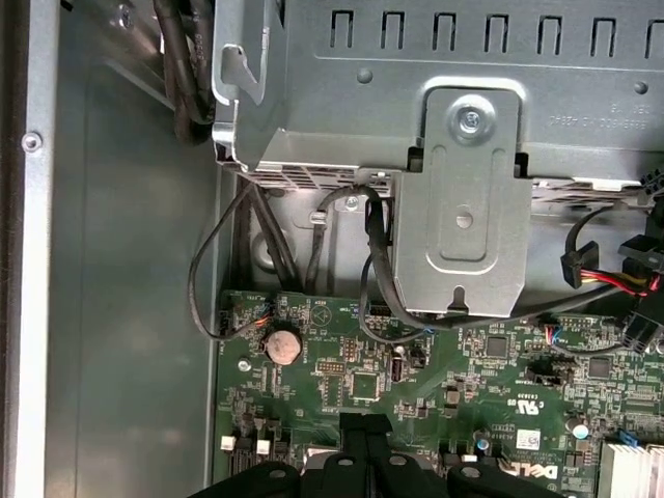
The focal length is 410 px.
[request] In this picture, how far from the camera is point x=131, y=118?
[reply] about 143 mm
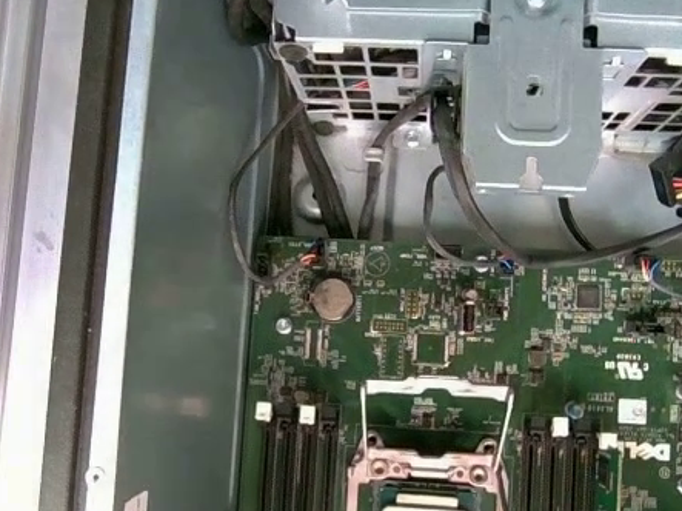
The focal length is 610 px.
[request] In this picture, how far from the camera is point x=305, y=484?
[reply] about 287 mm
